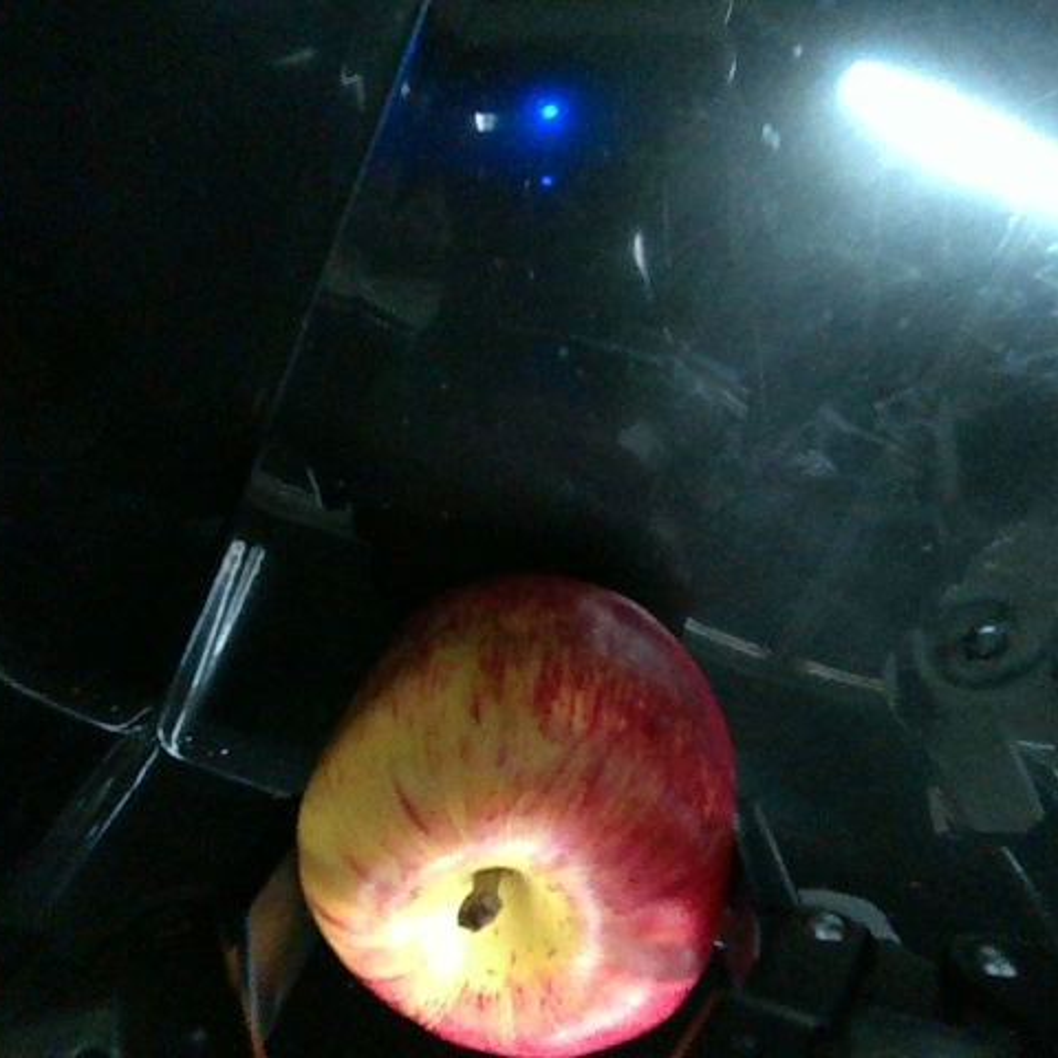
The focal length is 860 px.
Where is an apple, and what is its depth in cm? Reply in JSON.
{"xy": [516, 814], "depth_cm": 11.7}
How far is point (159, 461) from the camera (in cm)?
13.0
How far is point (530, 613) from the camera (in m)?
0.135
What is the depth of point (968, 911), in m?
0.209
